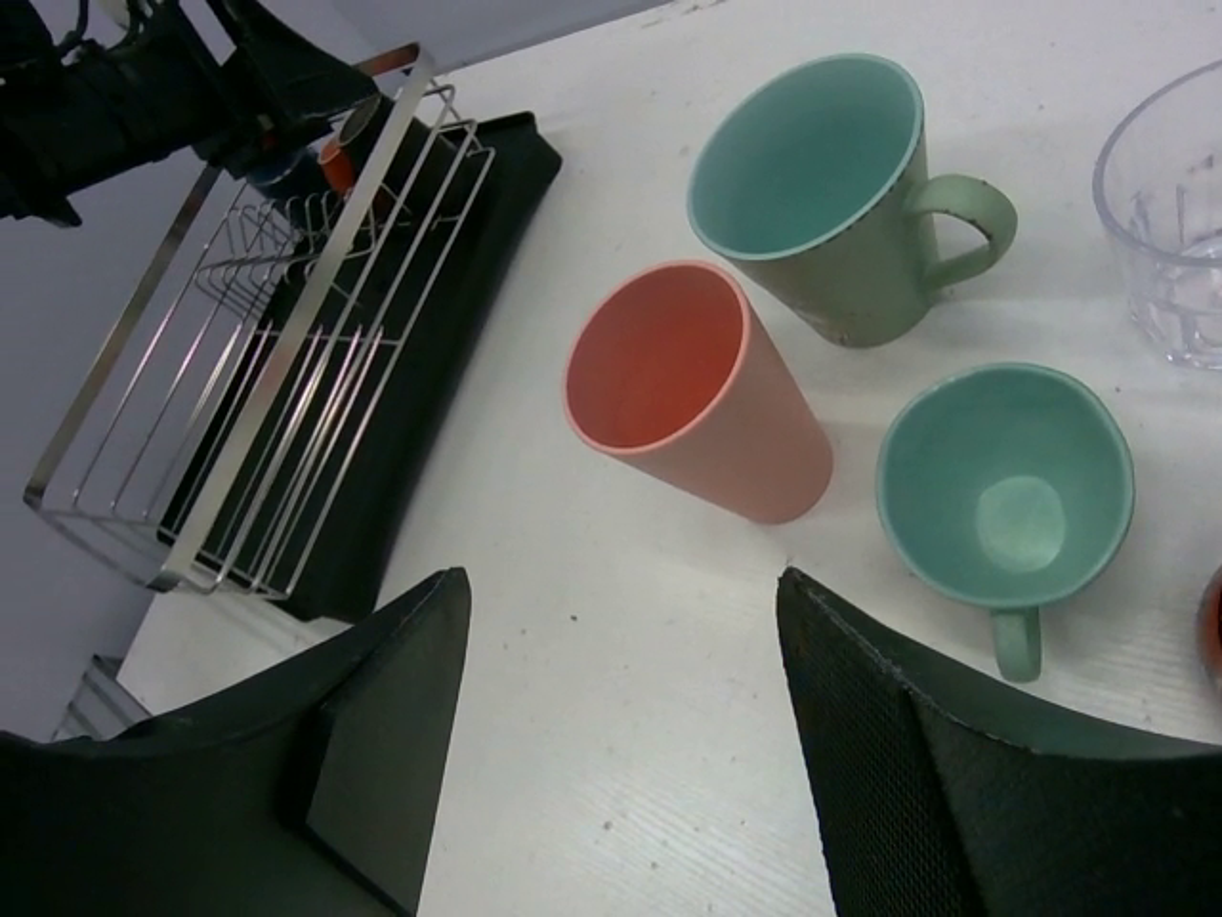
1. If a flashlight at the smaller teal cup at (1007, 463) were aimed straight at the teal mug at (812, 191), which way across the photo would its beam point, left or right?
Left.
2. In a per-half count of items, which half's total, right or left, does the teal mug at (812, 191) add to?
Right.
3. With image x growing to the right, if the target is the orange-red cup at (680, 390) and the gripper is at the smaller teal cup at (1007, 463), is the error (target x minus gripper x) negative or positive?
Negative.
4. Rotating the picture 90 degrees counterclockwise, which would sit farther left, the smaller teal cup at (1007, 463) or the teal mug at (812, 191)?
The teal mug.
